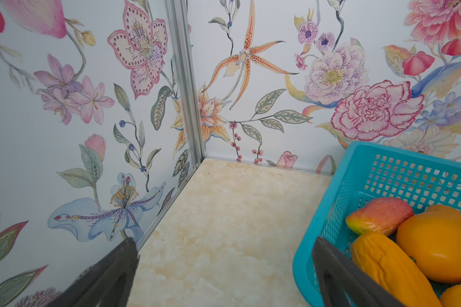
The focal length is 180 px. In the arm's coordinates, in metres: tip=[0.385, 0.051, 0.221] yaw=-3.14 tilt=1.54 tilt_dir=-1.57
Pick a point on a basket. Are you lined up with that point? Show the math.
Basket: at (379, 170)
Where the gripper would land if lowered straight down: below the image
Gap right in the image ≈ 0.313 m
Gap up in the image ≈ 0.247 m
Image right, in the arm's axes = (cos(yaw), sin(yaw)) = (cos(-3.14), sin(-3.14)) = (-1.000, -0.002)
Image up, in the arm's axes = (-sin(yaw), cos(yaw)) = (0.002, -1.000)
Move = gap right * image right + gap up * image up = 0.313 * (-1.000, -0.002) + 0.247 * (0.002, -1.000) = (-0.313, -0.248) m
Target = tip + move = (0.385, 0.051) + (-0.313, -0.248) = (0.072, -0.197) m
Distance to move = sqrt((-0.313)^2 + (-0.248)^2) = 0.399 m
Lined up (within 0.02 m)? 0.399 >= 0.02, so no
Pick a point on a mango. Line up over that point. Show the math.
Mango: at (380, 216)
Where the gripper would land if lowered straight down: below the image
Gap right in the image ≈ 0.251 m
Gap up in the image ≈ 0.151 m
Image right, in the arm's axes = (cos(yaw), sin(yaw)) = (cos(-3.14), sin(-3.14)) = (-1.000, -0.002)
Image up, in the arm's axes = (-sin(yaw), cos(yaw)) = (0.002, -1.000)
Move = gap right * image right + gap up * image up = 0.251 * (-1.000, -0.002) + 0.151 * (0.002, -1.000) = (-0.251, -0.152) m
Target = tip + move = (0.385, 0.051) + (-0.251, -0.152) = (0.134, -0.101) m
Distance to move = sqrt((-0.251)^2 + (-0.152)^2) = 0.293 m
Lined up already (within 0.02 m)? 0.293 >= 0.02, so no
